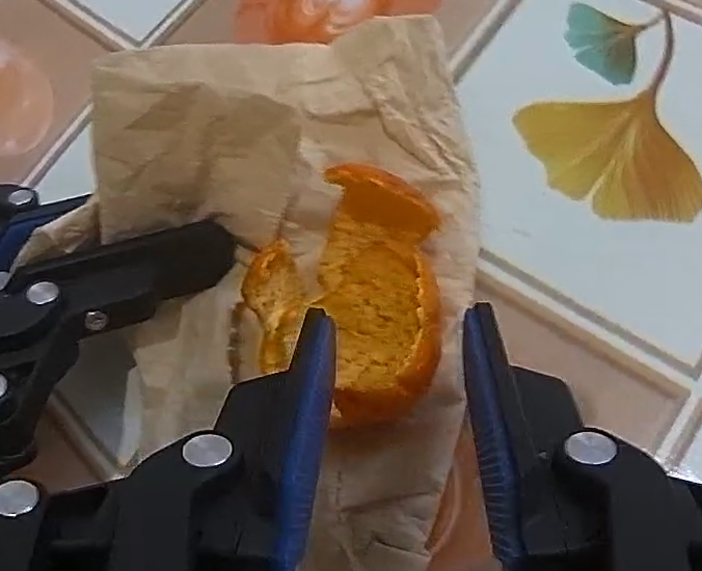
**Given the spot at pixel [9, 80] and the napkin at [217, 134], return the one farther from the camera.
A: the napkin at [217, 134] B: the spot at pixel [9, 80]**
B: the spot at pixel [9, 80]

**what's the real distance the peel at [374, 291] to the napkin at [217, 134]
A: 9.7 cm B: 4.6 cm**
B: 4.6 cm

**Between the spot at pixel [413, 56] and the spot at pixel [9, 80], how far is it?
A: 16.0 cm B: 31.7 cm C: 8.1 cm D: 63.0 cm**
A: 16.0 cm

